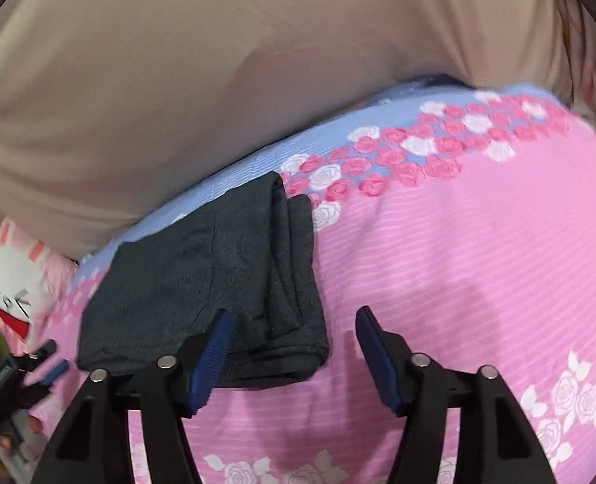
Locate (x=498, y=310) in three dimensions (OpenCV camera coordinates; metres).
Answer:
(0.114, 0.038, 0.105)

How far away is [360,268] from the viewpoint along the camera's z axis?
170 mm

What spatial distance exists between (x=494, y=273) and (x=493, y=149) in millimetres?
148

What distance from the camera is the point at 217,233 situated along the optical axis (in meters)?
0.193

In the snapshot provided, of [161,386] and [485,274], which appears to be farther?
[485,274]

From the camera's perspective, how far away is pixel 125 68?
186 millimetres

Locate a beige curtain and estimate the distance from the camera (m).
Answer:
(171,82), 0.221 m

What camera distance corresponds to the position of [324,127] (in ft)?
1.102

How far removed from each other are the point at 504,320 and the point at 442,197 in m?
0.110

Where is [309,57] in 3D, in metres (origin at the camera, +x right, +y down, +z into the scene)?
(0.015, -0.222, 0.244)

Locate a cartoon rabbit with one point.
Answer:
(12, 282)

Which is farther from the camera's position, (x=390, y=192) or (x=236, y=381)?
(x=390, y=192)

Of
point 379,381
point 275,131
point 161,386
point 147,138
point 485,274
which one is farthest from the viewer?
point 275,131

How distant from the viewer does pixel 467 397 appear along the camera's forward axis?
57 millimetres

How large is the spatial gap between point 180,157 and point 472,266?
375 mm

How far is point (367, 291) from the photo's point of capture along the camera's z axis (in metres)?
0.155

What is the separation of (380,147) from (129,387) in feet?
0.932

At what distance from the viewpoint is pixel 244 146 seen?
0.350 m

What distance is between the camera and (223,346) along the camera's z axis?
100 millimetres

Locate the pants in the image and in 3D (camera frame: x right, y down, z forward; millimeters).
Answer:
(196, 274), at (-76, 24, 177)
